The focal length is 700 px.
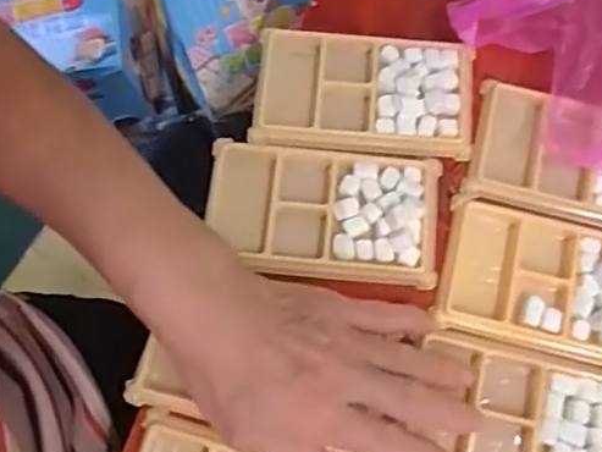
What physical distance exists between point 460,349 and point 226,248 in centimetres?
14.3

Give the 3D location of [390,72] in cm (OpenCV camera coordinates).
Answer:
(5.6, -9.7, 43.2)

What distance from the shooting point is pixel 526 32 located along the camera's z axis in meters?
0.44

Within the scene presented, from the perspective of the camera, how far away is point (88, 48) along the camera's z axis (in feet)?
1.99

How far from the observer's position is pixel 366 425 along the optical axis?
34.5 cm

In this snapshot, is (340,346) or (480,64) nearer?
(340,346)

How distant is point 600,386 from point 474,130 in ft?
0.56

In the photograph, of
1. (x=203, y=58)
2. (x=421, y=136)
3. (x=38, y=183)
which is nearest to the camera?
(x=38, y=183)

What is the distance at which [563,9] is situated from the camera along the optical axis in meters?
0.43

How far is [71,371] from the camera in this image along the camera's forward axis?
463 mm

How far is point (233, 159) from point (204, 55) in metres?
0.21

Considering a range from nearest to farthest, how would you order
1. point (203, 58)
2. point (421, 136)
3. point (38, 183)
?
point (38, 183)
point (421, 136)
point (203, 58)

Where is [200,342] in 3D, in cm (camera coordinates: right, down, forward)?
(-4.7, 5.5, 34.0)

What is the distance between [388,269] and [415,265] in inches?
0.62

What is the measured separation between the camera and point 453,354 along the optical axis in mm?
392

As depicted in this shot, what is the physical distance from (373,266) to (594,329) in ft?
0.43

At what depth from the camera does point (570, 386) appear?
384 mm

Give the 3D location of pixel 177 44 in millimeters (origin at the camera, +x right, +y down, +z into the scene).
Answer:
(-108, -160, 619)

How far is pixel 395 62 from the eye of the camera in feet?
1.43

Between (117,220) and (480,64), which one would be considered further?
(480,64)

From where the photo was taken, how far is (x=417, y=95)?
0.43 metres

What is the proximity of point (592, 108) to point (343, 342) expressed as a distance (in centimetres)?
21.8
